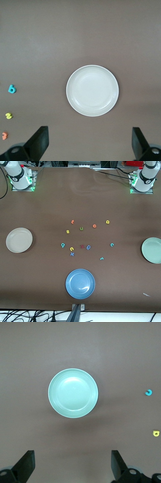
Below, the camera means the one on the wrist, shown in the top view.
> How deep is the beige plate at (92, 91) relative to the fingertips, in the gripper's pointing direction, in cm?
39.1
